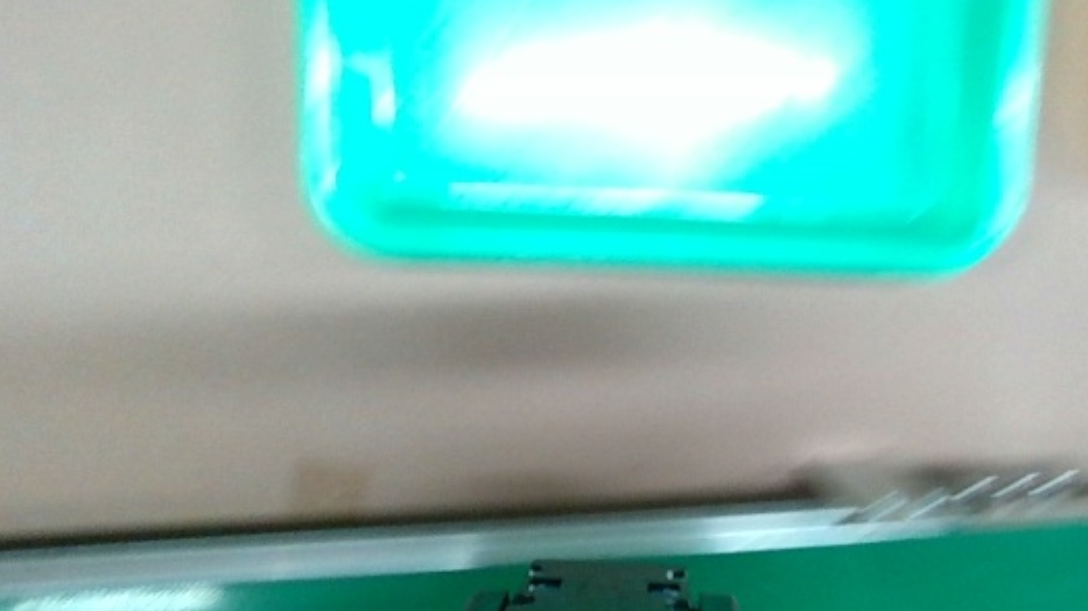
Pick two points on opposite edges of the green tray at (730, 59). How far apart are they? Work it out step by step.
Real size ≈ 25.6 cm
Opposite edges: (301, 62), (1039, 62)
Apparent size = 1039 - 301 = 738 px
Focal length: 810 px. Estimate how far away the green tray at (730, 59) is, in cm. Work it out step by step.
Distance from the camera = focal length × real size / apparent size = 810 × 25.6 / 738 = 28.1 cm
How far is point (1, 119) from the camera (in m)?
0.280
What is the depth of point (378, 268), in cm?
29.9
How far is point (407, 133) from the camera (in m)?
0.290
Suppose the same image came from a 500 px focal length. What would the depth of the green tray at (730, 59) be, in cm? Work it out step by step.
Distance from the camera = focal length × real size / apparent size = 500 × 25.6 / 738 = 17.3 cm
